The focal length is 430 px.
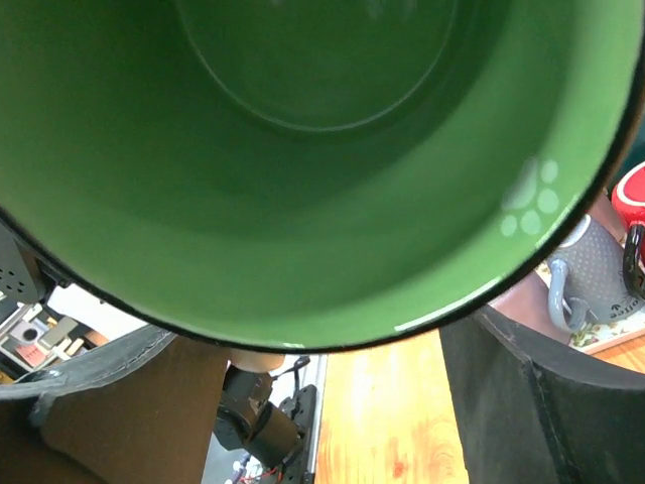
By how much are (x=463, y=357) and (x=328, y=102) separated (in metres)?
0.085

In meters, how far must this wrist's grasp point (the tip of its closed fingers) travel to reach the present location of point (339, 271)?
0.051

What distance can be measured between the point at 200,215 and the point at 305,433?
518 millimetres

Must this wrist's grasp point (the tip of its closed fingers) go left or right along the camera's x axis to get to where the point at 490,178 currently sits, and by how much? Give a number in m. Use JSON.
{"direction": "right", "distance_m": 0.035}

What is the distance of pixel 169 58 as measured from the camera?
0.381 ft

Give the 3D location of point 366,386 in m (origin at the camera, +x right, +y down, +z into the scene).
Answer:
(0.057, 0.187, 0.560)

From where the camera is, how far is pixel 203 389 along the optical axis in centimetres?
11.3

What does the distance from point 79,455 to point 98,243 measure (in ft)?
0.128

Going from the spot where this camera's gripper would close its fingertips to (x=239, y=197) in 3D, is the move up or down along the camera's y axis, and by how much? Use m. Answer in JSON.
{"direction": "up", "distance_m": 0.029}

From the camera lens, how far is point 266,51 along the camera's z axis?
126mm

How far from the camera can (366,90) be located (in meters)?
0.130

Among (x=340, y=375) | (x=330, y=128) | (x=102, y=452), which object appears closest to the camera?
(x=102, y=452)

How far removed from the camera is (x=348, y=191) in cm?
11.9

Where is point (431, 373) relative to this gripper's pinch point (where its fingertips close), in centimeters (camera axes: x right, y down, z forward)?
(12.6, 13.4, 34.2)

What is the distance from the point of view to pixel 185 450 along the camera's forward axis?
0.101 meters

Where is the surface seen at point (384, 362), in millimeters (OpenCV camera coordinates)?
(83, 160, 572)

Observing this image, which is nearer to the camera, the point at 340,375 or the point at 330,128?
the point at 330,128

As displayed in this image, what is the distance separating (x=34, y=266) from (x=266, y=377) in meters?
0.276

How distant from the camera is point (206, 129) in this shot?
0.122 meters

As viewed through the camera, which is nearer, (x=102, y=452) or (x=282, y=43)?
(x=102, y=452)

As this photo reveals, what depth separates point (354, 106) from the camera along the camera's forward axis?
13.3cm

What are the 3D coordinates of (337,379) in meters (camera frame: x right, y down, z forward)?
(0.022, 0.197, 0.619)

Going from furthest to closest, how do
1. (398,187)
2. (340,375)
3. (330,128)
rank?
(340,375), (330,128), (398,187)

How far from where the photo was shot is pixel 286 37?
0.407 ft

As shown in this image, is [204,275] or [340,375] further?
[340,375]

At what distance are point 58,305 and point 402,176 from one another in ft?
1.534
